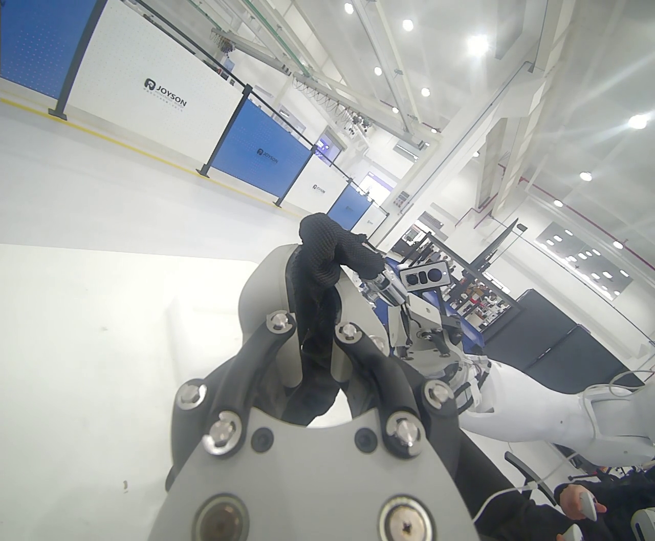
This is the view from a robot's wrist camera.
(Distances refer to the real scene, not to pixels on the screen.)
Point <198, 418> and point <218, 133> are 3.7 m apart.
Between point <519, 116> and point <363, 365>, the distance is 4.4 m.
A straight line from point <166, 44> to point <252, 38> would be 3.4 m long.
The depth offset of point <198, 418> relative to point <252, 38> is -4.5 m.
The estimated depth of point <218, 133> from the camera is 3.0 m.
